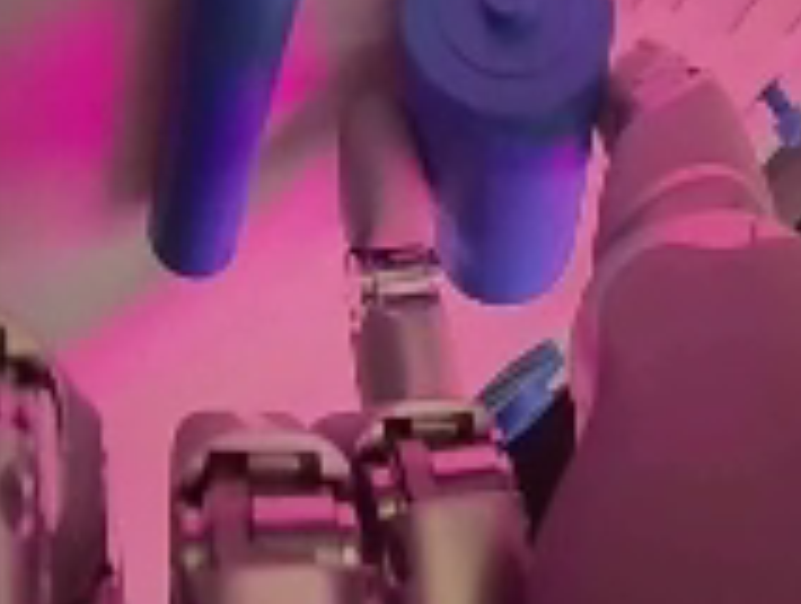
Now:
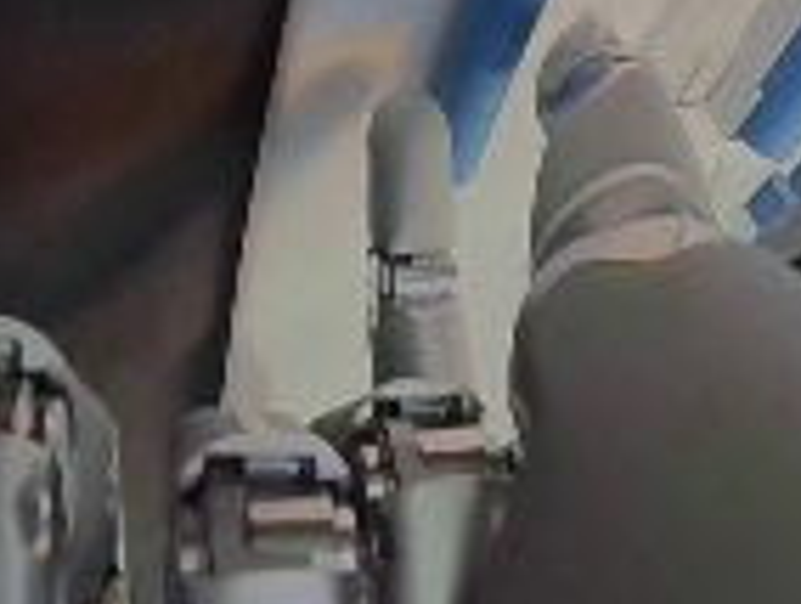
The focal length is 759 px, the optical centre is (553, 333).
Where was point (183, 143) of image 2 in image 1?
out of view
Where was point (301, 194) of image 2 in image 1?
[66, 265]
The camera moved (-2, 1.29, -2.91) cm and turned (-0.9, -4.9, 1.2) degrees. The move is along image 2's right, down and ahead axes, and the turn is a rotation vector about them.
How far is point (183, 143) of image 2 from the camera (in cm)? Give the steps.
Match in image 1: out of view, so can't triangulate
Estimated depth ≈ 11.4 cm
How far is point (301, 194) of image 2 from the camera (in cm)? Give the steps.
Match in image 1: (66, 265)
Lens distortion: too large to triangulate
Estimated depth ≈ 14.4 cm
